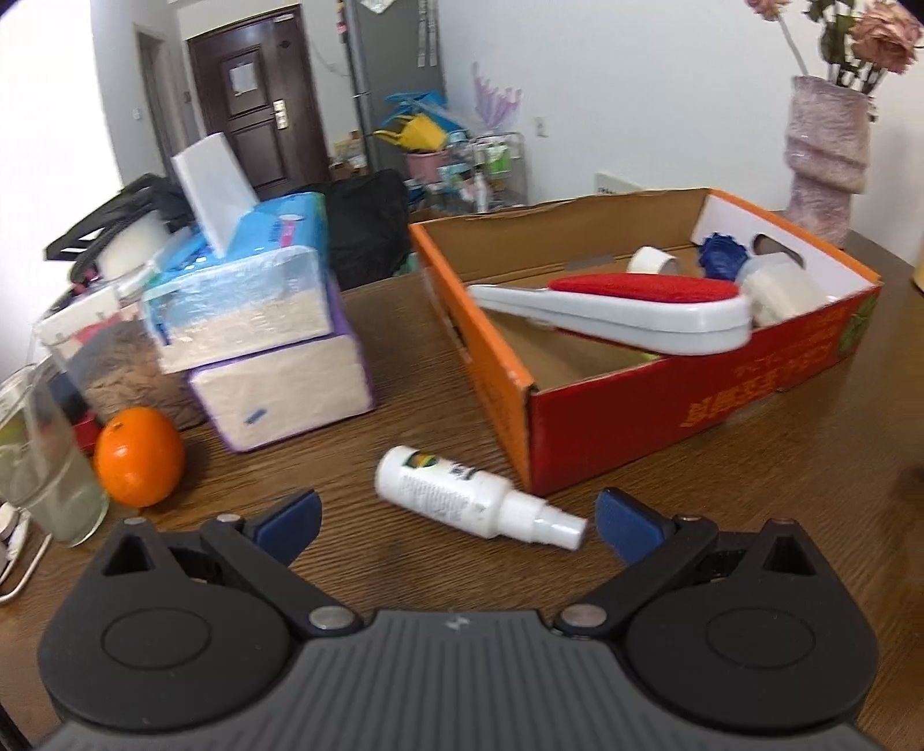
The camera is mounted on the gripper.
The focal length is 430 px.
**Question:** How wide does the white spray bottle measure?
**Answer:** 2.9 centimetres

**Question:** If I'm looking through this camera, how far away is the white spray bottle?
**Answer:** 18.3 centimetres

